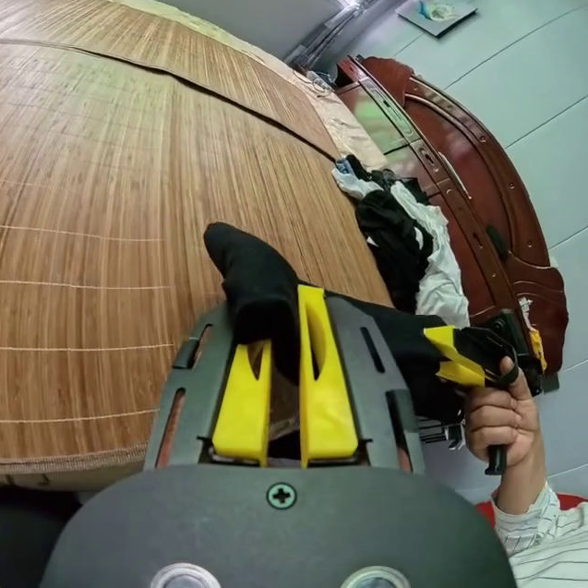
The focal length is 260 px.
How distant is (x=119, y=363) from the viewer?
0.852ft

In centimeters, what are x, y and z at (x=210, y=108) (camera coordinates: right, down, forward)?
(-23.0, -52.6, 60.5)

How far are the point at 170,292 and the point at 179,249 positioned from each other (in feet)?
0.252

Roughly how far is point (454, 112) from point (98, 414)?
2143mm

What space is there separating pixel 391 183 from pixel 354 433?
1.309m

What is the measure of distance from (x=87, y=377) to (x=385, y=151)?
1.751 metres

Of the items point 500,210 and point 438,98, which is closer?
point 500,210

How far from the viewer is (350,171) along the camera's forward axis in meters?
1.002

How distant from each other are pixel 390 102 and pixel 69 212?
6.431 feet

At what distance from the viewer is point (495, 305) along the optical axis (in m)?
1.063

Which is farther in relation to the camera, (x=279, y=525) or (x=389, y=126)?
(x=389, y=126)

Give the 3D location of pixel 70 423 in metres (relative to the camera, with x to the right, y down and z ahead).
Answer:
(-0.235, 0.138, 0.192)

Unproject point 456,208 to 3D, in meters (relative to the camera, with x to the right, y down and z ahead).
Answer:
(0.875, -0.457, 1.202)

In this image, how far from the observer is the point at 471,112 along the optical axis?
1.222m

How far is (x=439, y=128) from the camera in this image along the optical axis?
1.350 metres

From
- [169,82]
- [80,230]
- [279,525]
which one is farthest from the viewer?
[169,82]

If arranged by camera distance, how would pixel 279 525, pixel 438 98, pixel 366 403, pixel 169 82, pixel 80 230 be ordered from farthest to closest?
pixel 438 98 → pixel 169 82 → pixel 80 230 → pixel 366 403 → pixel 279 525

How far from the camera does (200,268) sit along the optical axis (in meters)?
0.394

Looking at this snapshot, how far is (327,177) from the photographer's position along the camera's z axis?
91.0 cm

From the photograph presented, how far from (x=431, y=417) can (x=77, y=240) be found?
129.6 cm

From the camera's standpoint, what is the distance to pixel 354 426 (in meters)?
0.067

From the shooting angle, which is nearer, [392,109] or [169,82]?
[169,82]

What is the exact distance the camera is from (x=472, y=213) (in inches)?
45.64
